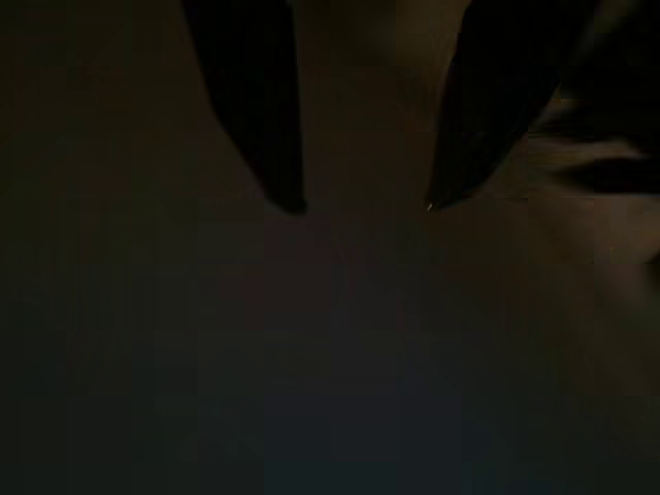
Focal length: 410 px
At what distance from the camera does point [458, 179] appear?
0.087 metres
